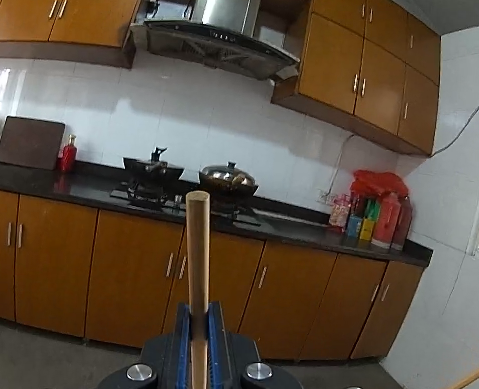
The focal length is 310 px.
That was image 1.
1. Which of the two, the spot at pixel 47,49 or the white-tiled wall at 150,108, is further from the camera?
The white-tiled wall at 150,108, it's more distant.
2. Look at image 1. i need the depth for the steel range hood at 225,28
1.35 metres or so.
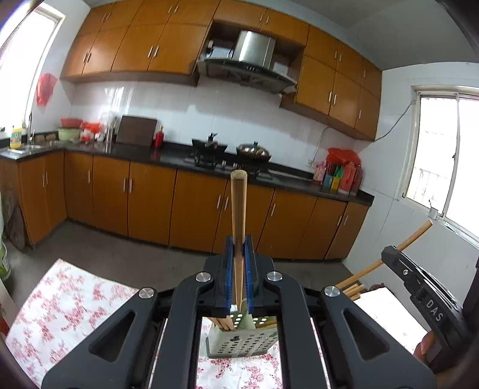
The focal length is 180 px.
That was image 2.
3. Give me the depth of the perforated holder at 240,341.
It's roughly 0.23 metres from the lens.
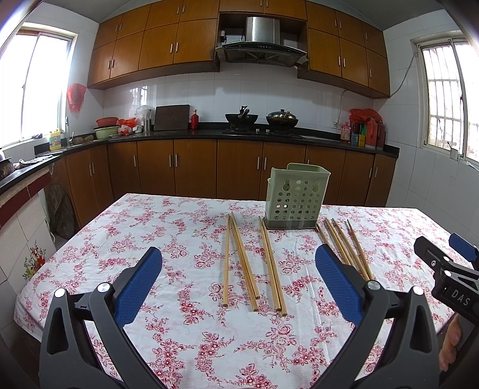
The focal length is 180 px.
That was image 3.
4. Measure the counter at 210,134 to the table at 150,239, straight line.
I'd say 1.26 metres.
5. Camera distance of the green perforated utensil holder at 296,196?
0.39 metres, roughly.
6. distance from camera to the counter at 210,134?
Roughly 1.45 metres from the viewpoint.
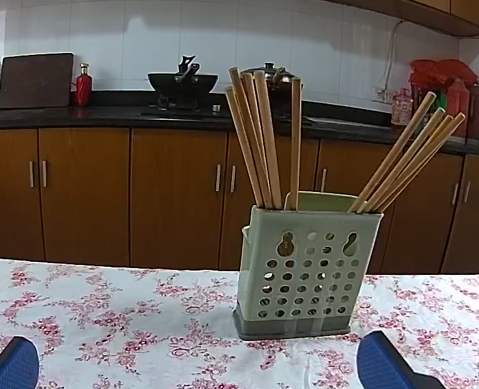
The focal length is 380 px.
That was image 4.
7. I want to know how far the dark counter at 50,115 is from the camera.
The camera is 1.45 metres from the dark counter at 50,115.
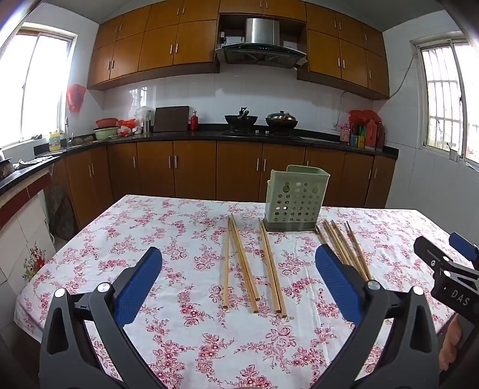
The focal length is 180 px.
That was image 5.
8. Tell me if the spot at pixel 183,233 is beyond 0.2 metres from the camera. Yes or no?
yes
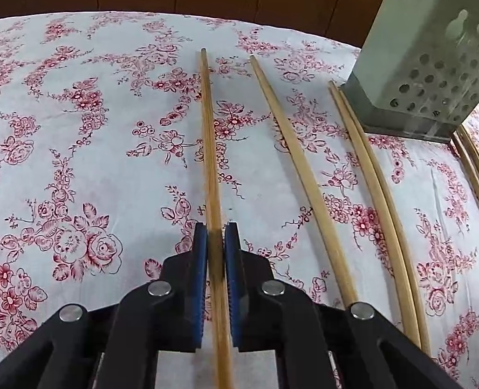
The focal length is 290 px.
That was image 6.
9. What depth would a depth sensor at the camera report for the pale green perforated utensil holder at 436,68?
Approximately 0.15 metres.
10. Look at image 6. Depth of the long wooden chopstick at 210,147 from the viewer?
It's 0.16 metres away.
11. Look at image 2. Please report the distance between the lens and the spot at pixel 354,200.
About 1.60 metres from the camera.
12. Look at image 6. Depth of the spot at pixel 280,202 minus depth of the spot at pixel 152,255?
Roughly 0.03 metres farther from the camera.
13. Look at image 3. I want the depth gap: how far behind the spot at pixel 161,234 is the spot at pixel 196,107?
Just about 1.51 metres.
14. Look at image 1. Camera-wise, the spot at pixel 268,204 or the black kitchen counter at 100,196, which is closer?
That's the black kitchen counter at 100,196.
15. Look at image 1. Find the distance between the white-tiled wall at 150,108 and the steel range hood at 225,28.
Just about 0.68 metres.
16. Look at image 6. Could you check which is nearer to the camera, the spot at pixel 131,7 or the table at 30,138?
The table at 30,138 sits closer.
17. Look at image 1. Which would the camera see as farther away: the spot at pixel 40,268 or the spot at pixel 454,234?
The spot at pixel 454,234 is farther.
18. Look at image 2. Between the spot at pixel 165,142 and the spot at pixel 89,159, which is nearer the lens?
The spot at pixel 89,159.
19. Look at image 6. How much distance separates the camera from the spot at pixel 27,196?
Its depth is about 0.12 metres.
